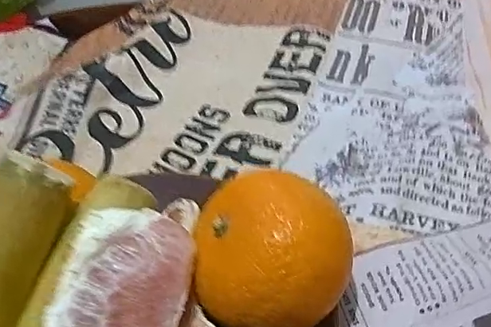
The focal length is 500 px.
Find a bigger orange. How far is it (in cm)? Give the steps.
Position in the image: (273, 239)
Edge pixels: (196, 256), (353, 253)
Apparent span = sqrt((353 - 196)**2 + (256 - 253)**2) = 157 px
True span ~ 5.8 cm
Distance = focal length * true span / apparent span = 500 * 5.8 / 157 = 18.5 cm
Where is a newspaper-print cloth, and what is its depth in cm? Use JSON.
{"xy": [464, 117], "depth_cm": 30.8}
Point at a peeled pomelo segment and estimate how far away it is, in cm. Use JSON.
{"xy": [127, 272], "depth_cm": 17.1}
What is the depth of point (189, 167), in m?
0.32
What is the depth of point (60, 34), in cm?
90.5
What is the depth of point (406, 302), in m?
0.20
